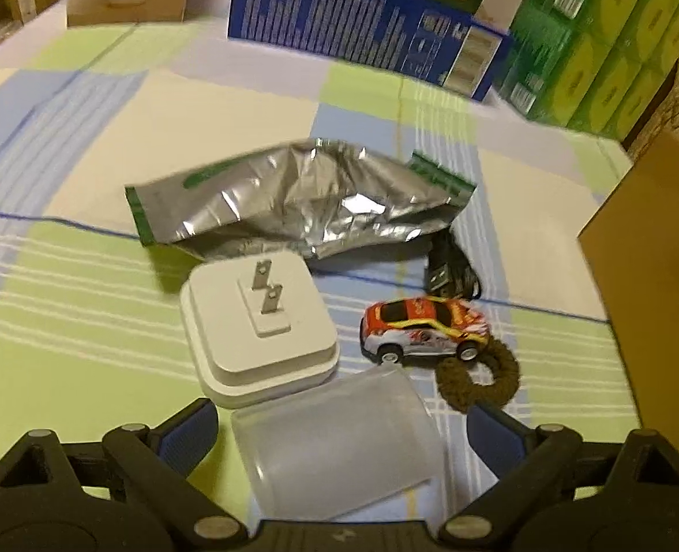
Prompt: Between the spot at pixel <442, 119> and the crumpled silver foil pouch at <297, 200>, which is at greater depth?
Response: the spot at pixel <442, 119>

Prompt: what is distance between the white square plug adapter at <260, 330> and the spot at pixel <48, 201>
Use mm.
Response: 164 mm

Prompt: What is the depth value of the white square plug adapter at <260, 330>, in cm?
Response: 17.0 cm

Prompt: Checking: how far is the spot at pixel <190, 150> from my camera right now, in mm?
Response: 267 mm

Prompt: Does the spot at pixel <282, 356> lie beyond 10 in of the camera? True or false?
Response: false

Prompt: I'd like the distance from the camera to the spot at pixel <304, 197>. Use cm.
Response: 22.1 cm

